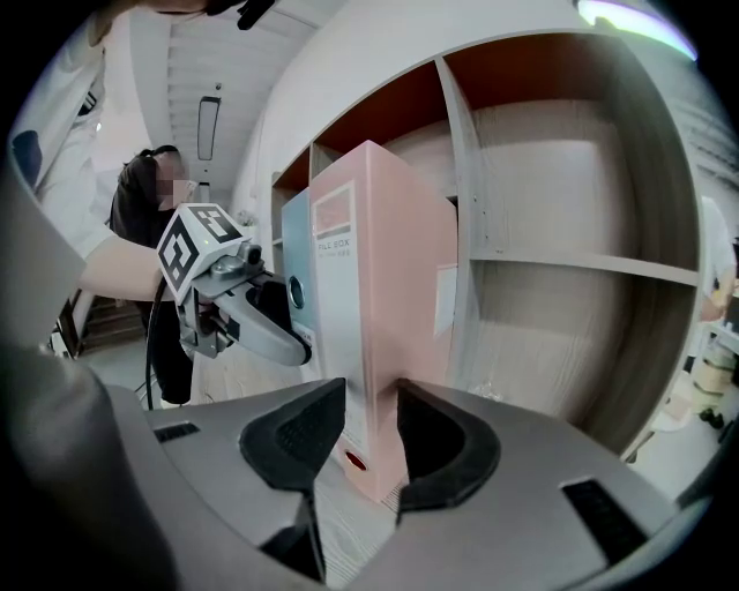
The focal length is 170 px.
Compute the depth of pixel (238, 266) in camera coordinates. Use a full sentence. In this image, the depth of pixel (238, 266) is roughly 6.0 inches.
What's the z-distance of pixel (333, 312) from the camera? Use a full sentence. Measured from the camera, pixel (333, 312) is 4.5 inches away.
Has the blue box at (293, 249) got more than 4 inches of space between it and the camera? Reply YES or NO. YES
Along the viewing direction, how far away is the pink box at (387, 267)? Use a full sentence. From the viewpoint of this photo, the pink box at (387, 267) is 3.9 inches away.
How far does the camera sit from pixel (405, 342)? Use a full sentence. From the look of it, pixel (405, 342) is 4.5 inches from the camera.
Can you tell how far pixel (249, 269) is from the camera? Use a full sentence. The picture puts pixel (249, 269) at a depth of 6.7 inches.
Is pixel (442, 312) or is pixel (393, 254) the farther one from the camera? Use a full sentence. Between pixel (393, 254) and pixel (442, 312), the one that lies farther from the camera is pixel (442, 312).
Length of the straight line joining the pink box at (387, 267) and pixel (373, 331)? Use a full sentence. A string stretched from the pink box at (387, 267) to pixel (373, 331) would measure 1.5 inches.
